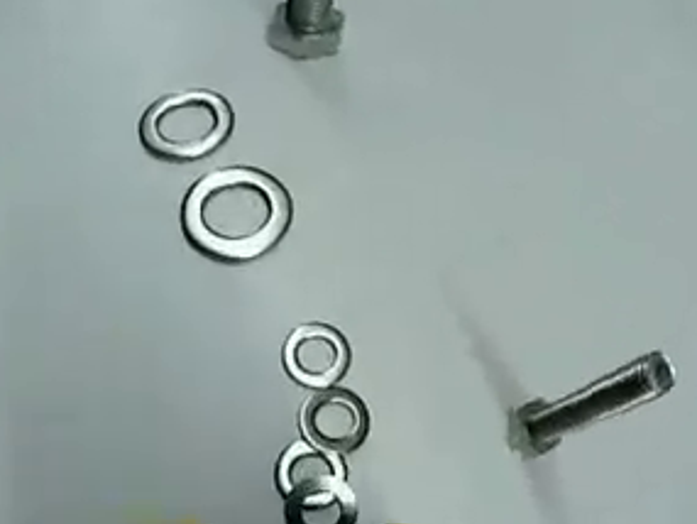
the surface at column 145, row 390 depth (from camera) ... 13.3 cm
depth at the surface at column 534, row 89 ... 21.6 cm
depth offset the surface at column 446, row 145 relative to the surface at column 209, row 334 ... 4.6 cm
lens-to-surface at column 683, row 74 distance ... 25.6 cm
